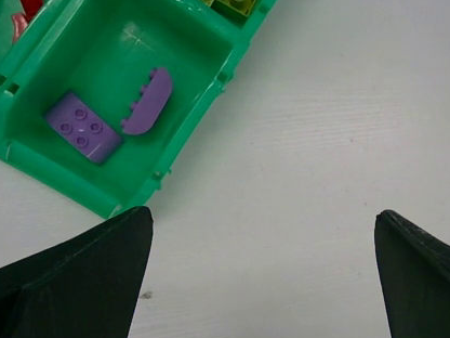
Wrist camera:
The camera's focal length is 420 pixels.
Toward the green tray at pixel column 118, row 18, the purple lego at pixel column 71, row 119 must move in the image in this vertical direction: up.
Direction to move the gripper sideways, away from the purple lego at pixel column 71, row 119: right.
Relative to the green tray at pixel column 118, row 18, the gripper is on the right.
